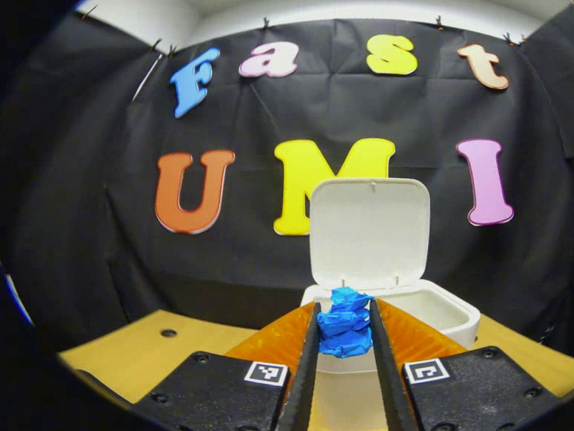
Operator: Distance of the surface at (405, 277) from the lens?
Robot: 331mm
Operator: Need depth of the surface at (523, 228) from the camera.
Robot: 404mm
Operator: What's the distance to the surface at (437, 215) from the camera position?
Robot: 517mm
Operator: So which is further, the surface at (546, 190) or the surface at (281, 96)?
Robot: The surface at (281, 96)
